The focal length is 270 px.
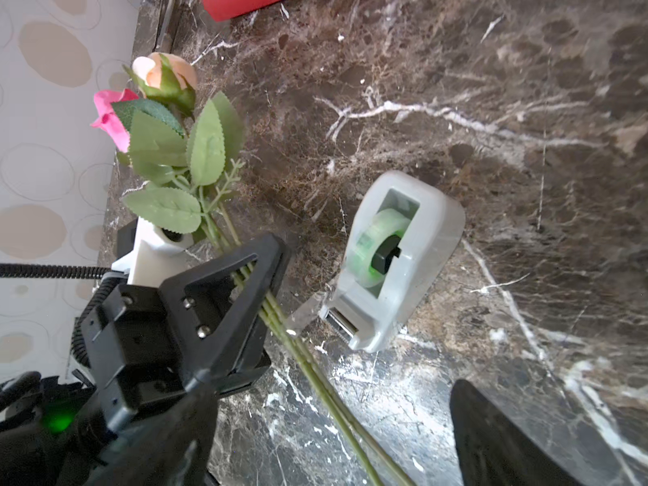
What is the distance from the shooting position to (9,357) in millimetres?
577

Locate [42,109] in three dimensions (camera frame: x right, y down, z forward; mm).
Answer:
(-562, -249, 560)

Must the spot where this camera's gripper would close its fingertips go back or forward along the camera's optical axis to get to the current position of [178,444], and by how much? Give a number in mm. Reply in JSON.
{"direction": "back", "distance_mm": 20}

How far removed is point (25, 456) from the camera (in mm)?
142

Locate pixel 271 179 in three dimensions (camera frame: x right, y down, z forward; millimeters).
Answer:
(-58, -66, 307)

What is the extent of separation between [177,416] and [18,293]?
764 mm

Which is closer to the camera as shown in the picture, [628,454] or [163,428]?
[163,428]

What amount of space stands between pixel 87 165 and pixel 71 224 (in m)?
0.126

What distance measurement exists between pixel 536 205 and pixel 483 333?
8.3cm

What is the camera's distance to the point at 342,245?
0.245 meters

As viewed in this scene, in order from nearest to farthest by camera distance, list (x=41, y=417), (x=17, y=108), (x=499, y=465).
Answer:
(x=499, y=465), (x=41, y=417), (x=17, y=108)

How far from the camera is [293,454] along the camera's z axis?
10.13 inches

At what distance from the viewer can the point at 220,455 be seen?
31.8 centimetres

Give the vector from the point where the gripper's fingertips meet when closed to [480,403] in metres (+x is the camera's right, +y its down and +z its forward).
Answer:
(0.042, -0.006, -0.017)

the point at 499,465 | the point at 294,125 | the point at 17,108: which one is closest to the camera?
the point at 499,465

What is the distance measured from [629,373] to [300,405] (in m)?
0.231

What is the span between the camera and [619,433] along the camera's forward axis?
136 millimetres

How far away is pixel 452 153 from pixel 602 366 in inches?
5.73

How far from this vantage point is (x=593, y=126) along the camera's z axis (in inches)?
6.00

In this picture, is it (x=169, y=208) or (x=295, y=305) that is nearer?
(x=169, y=208)

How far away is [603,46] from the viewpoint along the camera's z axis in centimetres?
15.2

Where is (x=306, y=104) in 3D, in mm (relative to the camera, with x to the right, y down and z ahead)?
(-17, -135, 285)

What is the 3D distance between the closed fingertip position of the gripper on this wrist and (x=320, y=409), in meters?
0.173

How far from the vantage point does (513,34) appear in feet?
0.591

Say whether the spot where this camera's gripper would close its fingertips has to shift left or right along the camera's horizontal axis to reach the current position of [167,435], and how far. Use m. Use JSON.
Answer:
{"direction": "left", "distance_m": 0.044}

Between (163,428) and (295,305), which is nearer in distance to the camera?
(163,428)

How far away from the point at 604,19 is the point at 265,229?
296mm
